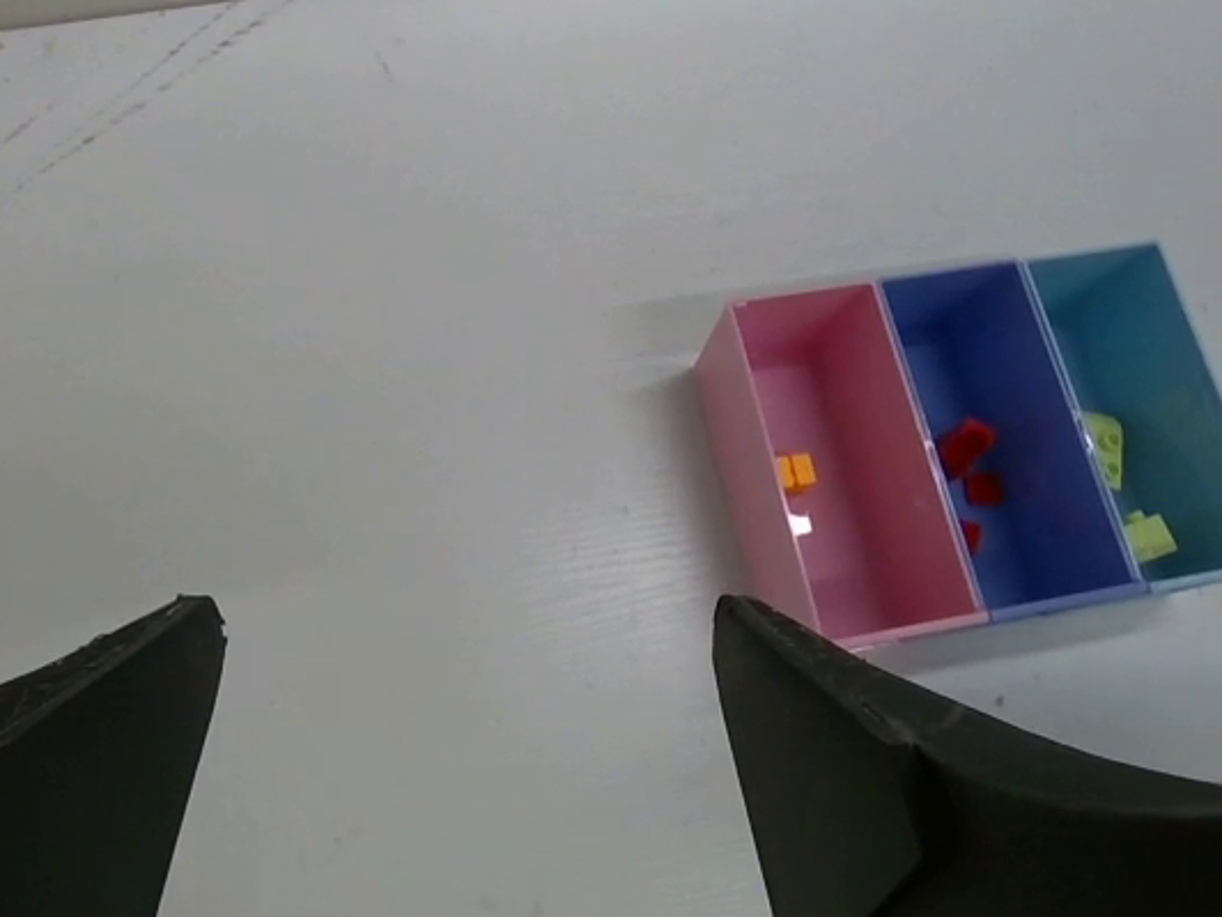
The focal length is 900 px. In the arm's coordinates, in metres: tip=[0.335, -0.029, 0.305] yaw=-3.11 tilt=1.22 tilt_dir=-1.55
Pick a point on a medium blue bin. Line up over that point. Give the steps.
Medium blue bin: at (1053, 552)
Spot straight below the gripper: (462, 751)
Gap right in the image ≈ 0.288 m
Gap up in the image ≈ 0.090 m
Image right, in the arm's axes = (cos(yaw), sin(yaw)) = (cos(-3.11), sin(-3.11)) = (-1.000, -0.032)
Image up, in the arm's axes = (-sin(yaw), cos(yaw)) = (0.032, -1.000)
Move = gap right · image right + gap up · image up = 0.288 · (-1.000, -0.032) + 0.090 · (0.032, -1.000) = (-0.285, -0.099) m
Target = tip + move = (0.335, -0.029) + (-0.285, -0.099) = (0.050, -0.128) m
Length of the move = √((-0.285)² + (-0.099)²) = 0.302 m
Lined up to begin with (within 0.02 m)? 0.302 ≥ 0.02, so no
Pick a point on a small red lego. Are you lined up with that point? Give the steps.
Small red lego: at (965, 442)
Spot straight below the gripper: (462, 751)
Gap right in the image ≈ 0.253 m
Gap up in the image ≈ 0.147 m
Image right, in the arm's axes = (cos(yaw), sin(yaw)) = (cos(-3.11), sin(-3.11)) = (-1.000, -0.032)
Image up, in the arm's axes = (-sin(yaw), cos(yaw)) = (0.032, -1.000)
Move = gap right · image right + gap up · image up = 0.253 · (-1.000, -0.032) + 0.147 · (0.032, -1.000) = (-0.248, -0.155) m
Target = tip + move = (0.335, -0.029) + (-0.248, -0.155) = (0.087, -0.184) m
Length of the move = √((-0.248)² + (-0.155)²) = 0.292 m
Lined up (within 0.02 m)? 0.292 ≥ 0.02, so no
